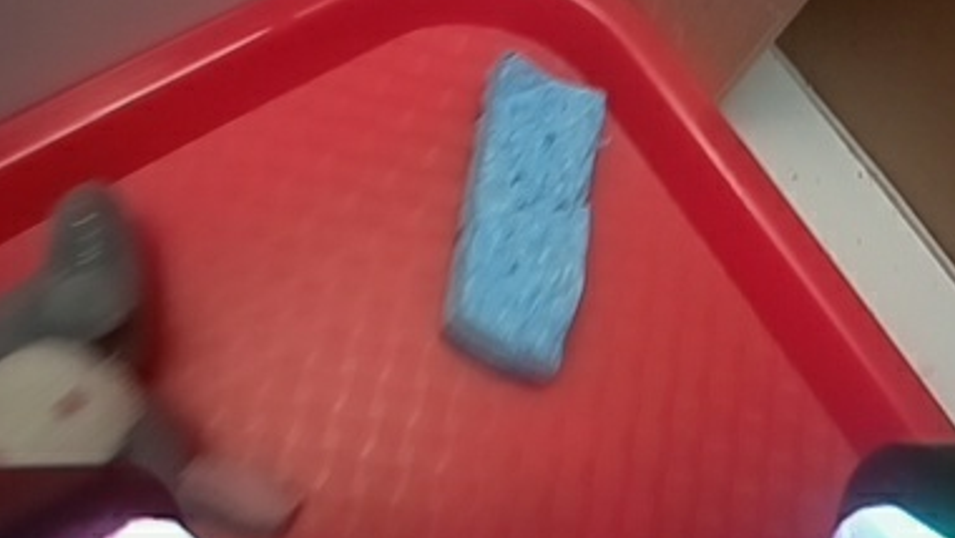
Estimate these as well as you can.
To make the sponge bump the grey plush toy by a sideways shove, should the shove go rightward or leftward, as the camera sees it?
leftward

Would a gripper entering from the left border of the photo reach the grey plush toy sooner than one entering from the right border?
yes

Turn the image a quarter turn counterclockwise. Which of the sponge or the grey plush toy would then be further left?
the sponge

